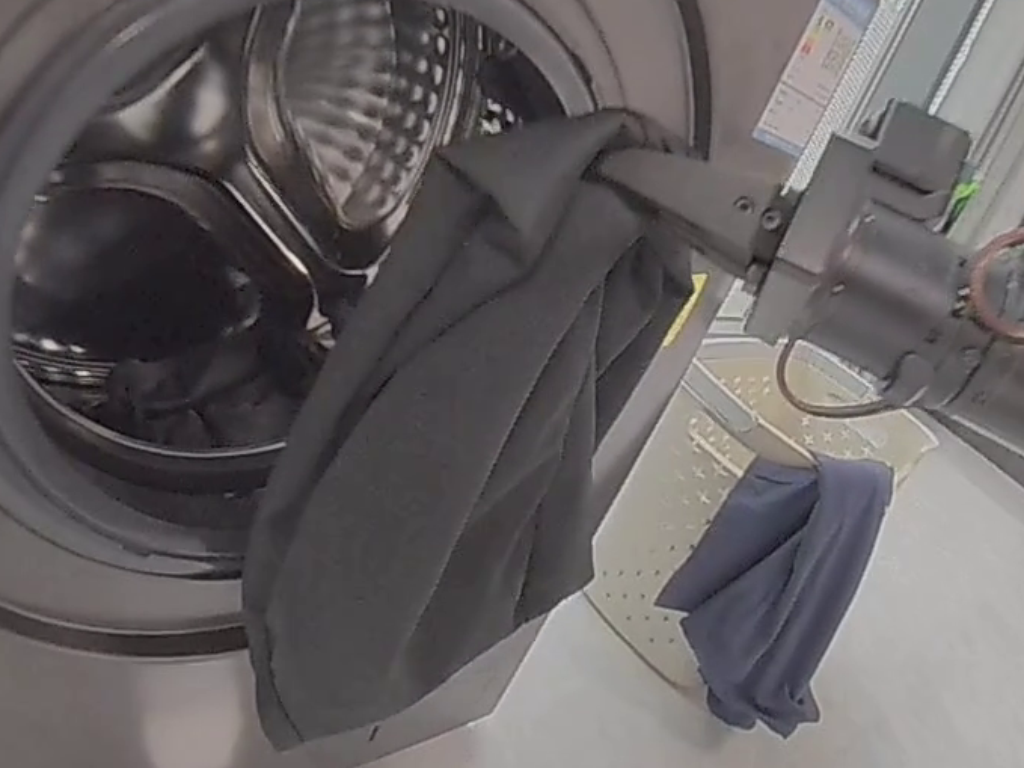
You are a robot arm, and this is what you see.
The cloth near x=774, y=572 is roughly 17.2 centimeters across.
